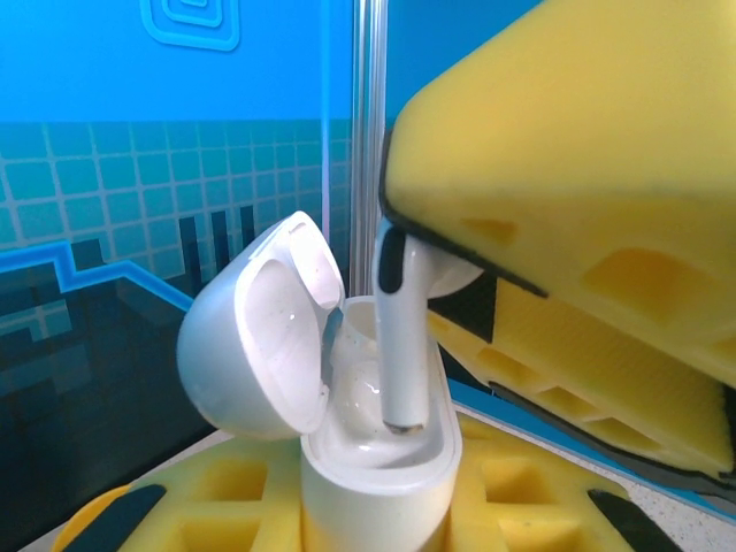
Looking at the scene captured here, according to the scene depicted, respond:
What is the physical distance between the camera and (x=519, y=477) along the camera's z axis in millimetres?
64

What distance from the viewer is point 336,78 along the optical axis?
65.3 cm

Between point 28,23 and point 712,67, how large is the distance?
0.491 m

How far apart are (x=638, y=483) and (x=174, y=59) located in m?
0.721

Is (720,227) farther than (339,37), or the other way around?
(339,37)

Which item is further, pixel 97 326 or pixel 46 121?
pixel 97 326

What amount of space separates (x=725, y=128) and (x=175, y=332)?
1.889 feet

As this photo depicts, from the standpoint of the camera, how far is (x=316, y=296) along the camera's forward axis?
0.077 metres

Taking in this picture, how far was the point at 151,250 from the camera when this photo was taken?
0.491m

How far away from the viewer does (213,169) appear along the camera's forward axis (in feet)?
1.740

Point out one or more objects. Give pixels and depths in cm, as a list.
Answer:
- white charging case (385,460): 5.4 cm
- white earbud (403,345): 5.2 cm

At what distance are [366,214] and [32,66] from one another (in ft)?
1.538

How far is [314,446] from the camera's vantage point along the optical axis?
0.174 ft

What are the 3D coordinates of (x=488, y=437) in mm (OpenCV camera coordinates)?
(19, 25, 70)

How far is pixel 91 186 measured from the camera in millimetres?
429

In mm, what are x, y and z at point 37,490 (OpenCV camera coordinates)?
(-336, 218, 450)

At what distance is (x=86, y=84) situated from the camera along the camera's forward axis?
1.334ft

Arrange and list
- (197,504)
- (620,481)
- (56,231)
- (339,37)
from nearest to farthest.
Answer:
(197,504), (56,231), (620,481), (339,37)
